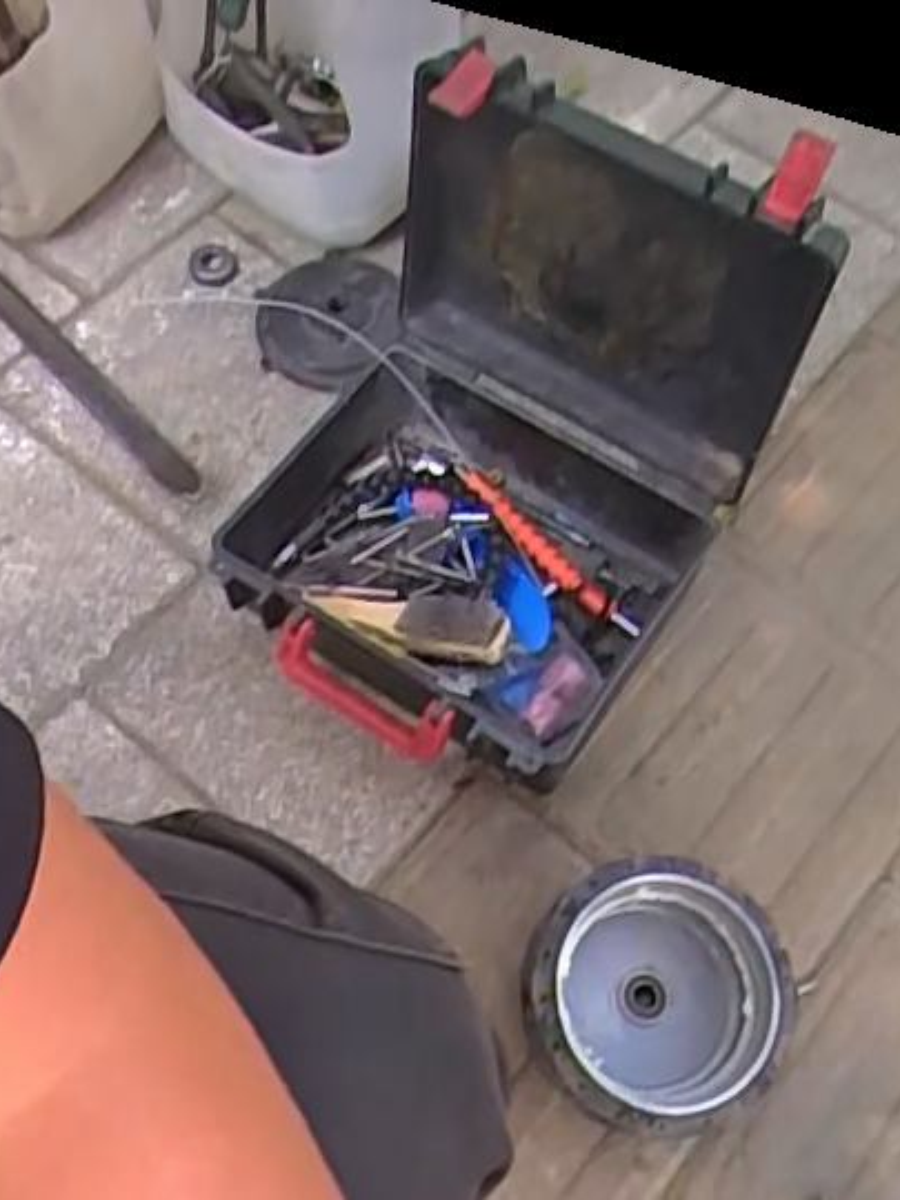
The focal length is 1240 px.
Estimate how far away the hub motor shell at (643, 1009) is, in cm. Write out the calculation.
Edges: (662, 855), (662, 1132)
True size: about 16.5 cm
Size in the image = 1132 - 855 = 277 px
Depth = focal length * true size / size in the image = 1240 * 16.5 / 277 = 73.9 cm
